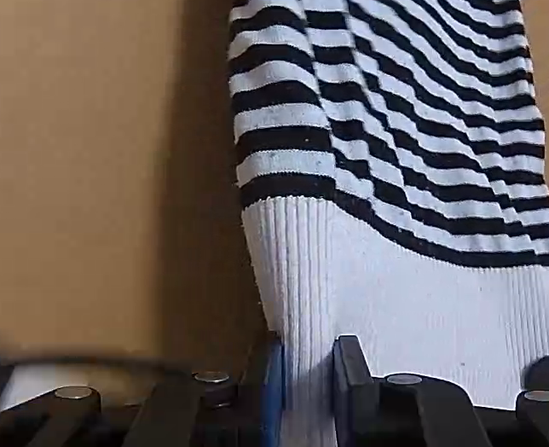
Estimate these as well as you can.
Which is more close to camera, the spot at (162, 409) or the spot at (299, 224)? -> The spot at (162, 409).
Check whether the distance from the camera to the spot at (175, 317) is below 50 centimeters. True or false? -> True.
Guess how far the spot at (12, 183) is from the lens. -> 17 centimeters.
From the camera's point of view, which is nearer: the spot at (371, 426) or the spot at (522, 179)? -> The spot at (371, 426).
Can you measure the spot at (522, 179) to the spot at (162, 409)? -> 20 centimeters.
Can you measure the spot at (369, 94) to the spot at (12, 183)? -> 12 centimeters.
